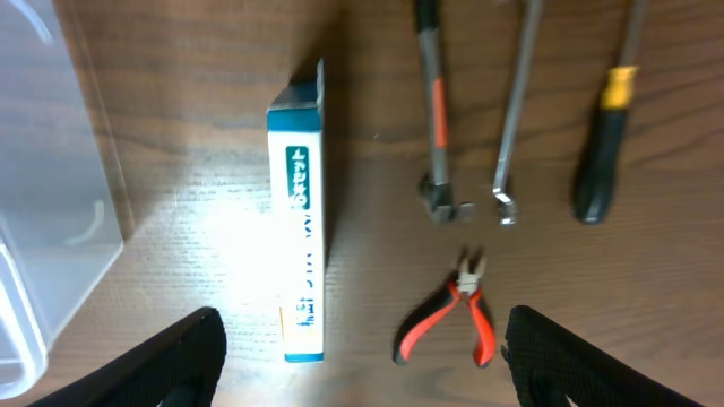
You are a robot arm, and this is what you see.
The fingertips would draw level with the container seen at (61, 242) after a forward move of 13cm.
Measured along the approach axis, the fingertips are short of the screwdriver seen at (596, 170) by 14cm.
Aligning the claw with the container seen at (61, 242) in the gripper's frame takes 19cm to the left and 5cm down.
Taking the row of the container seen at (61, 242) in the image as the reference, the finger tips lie below it.
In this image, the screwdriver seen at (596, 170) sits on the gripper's right.
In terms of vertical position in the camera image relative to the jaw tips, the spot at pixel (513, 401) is further down.
